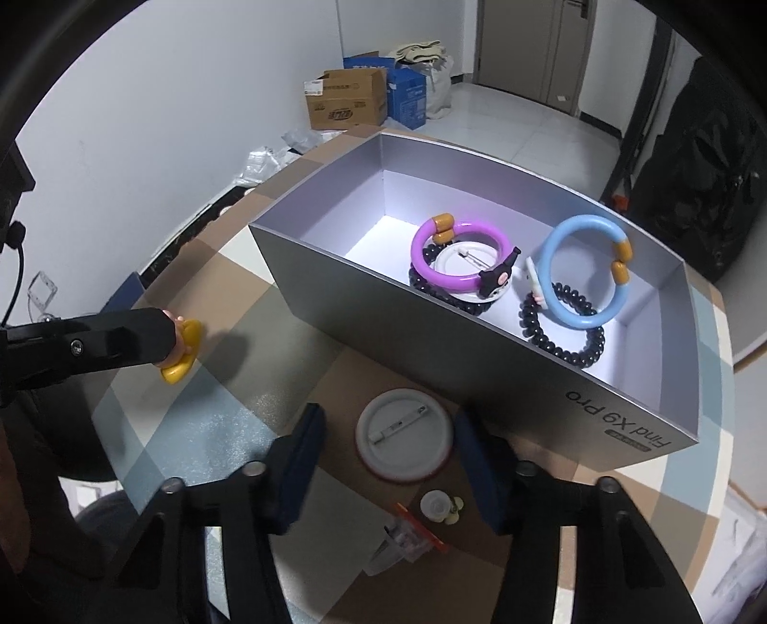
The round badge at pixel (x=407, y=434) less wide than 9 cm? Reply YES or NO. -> YES.
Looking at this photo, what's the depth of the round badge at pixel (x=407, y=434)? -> 119 mm.
